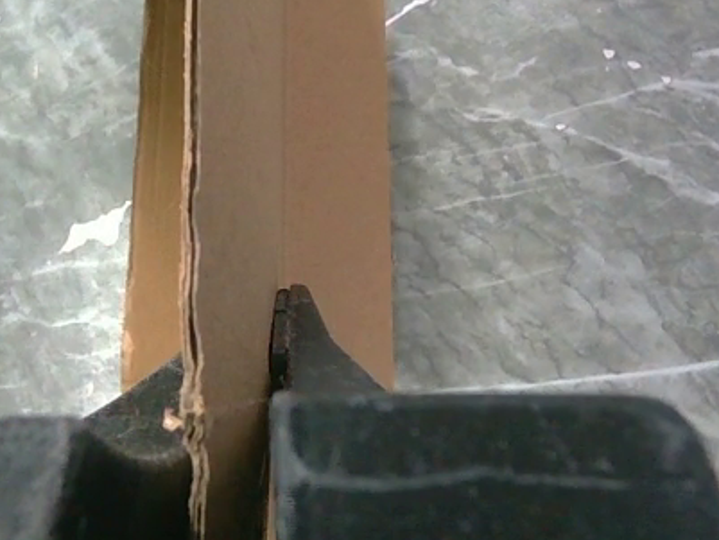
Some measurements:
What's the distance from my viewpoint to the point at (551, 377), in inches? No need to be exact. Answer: 11 in.
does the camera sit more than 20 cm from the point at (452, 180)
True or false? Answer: True.
